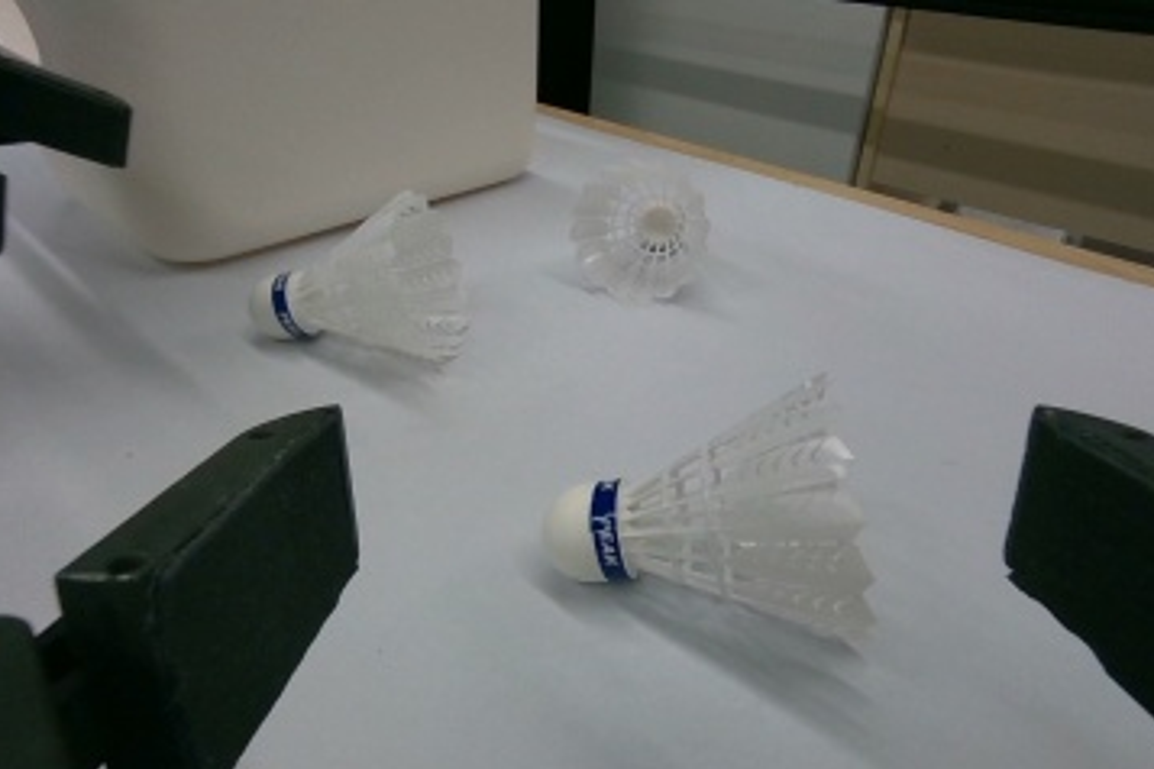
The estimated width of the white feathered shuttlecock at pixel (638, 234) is 6.3 centimetres.
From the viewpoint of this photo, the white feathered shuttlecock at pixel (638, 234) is 31.9 centimetres away.
